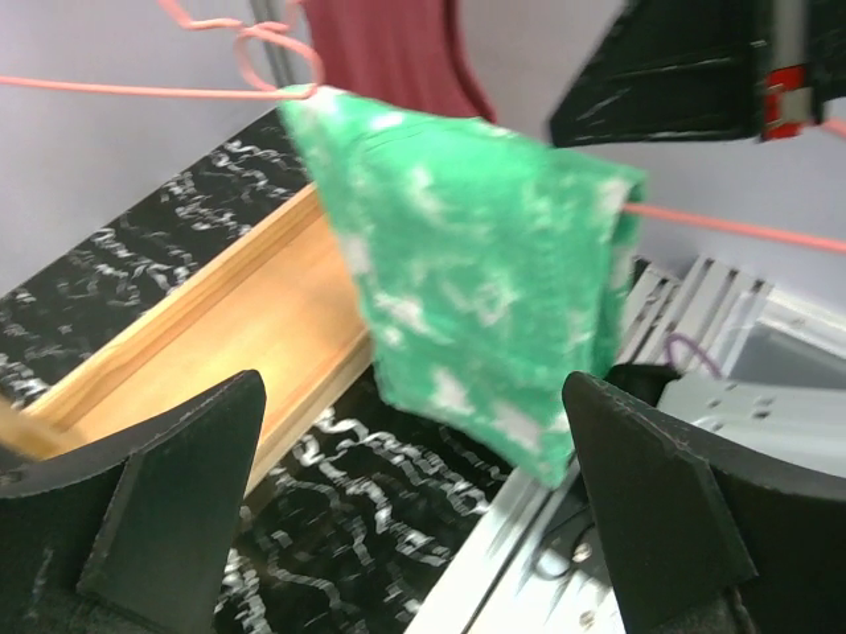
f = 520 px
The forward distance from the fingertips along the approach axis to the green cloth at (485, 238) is 13.7 cm.
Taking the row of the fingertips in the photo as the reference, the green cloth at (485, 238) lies above it.
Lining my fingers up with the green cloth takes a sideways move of 3.4 cm right.
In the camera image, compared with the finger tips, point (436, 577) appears lower.
